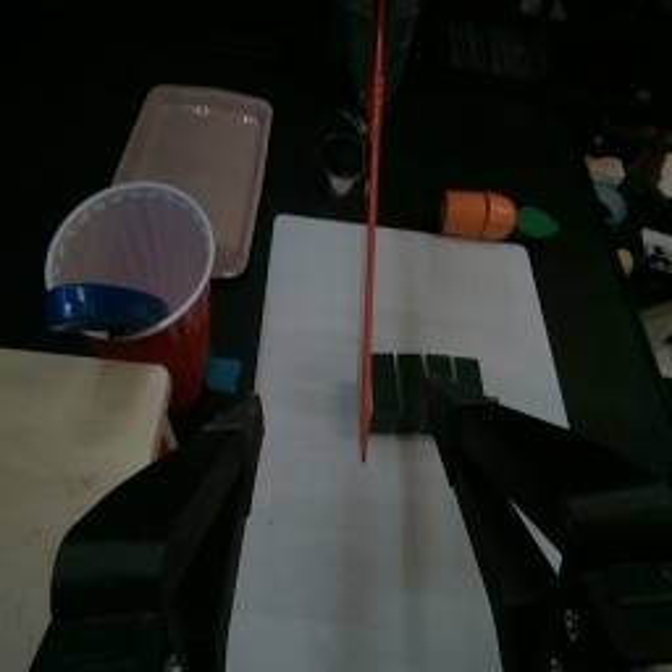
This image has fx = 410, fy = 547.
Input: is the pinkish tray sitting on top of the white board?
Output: no, it's off to the left of it
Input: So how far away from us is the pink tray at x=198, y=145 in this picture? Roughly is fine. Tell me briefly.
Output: It's 50 cm away.
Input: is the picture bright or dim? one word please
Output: dim
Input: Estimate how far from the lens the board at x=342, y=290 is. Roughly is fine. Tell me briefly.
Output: Somewhere near 42 cm.
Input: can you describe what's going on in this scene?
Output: two black gripper fingers reach over a white board with a row of dark green pieces on it, and a long thin red object stretches over the board. around it are a red cup with a white rim and something blue in it, a pinkish tray, and an orange toy piece with a green end. the table underneath is dark and there's some clutter off to the right.
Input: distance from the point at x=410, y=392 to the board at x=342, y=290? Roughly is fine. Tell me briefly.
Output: About 13 cm.
